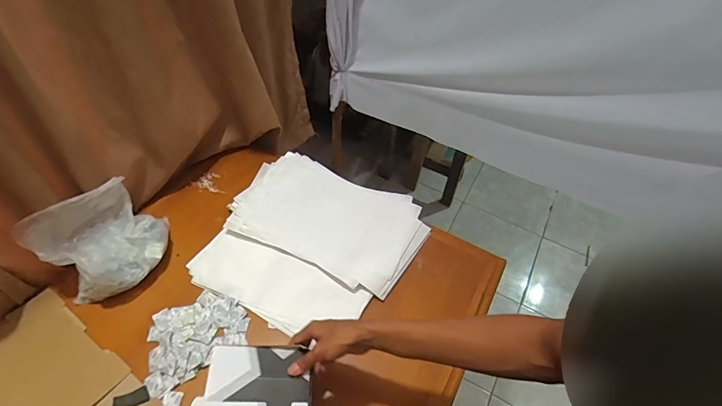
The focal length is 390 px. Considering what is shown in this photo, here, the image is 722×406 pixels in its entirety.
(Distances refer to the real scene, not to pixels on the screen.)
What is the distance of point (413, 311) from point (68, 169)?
2.301 ft

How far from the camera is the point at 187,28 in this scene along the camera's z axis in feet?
2.574

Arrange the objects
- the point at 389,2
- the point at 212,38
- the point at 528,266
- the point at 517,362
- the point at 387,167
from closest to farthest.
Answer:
1. the point at 517,362
2. the point at 212,38
3. the point at 389,2
4. the point at 528,266
5. the point at 387,167

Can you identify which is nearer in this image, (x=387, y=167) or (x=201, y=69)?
(x=201, y=69)

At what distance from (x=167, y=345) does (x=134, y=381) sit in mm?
74

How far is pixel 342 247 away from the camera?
87.1 cm

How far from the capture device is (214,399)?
0.556m

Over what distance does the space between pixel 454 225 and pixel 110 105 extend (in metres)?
1.510

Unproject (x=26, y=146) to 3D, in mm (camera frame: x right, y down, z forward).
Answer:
(-540, -90, 637)

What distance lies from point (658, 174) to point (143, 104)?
3.752 ft

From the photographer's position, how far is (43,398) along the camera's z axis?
64.7 centimetres

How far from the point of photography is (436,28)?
0.984 meters

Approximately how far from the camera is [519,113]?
995 mm

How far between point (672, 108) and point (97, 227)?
1.207m

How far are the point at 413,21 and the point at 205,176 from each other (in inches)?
26.32

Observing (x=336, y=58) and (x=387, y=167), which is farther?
(x=387, y=167)

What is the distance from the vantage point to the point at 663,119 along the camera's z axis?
0.859 metres

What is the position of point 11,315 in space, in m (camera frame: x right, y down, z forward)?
(-0.657, 0.211, 0.743)

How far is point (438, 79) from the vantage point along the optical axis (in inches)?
40.87

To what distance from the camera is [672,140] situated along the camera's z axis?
873 millimetres

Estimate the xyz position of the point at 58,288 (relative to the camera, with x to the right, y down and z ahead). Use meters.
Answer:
(-0.610, 0.171, 0.795)

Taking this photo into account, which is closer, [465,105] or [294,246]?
[294,246]

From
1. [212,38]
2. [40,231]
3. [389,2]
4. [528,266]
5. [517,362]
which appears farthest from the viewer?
[528,266]
